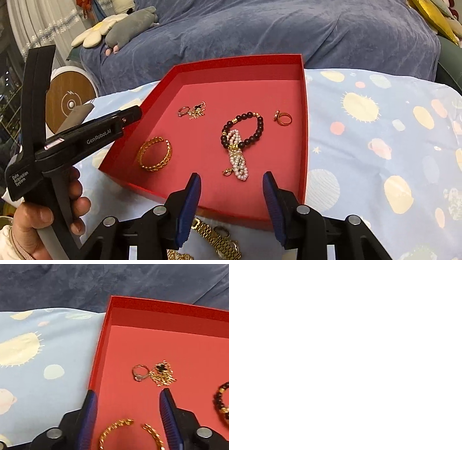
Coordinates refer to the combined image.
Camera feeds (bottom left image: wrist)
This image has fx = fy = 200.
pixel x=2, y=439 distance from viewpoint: 162 millimetres.
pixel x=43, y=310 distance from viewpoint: 293 millimetres.
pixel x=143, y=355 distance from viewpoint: 249 millimetres.
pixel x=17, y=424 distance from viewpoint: 176 millimetres.
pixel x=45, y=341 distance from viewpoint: 254 millimetres.
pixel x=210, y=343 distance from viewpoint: 269 millimetres.
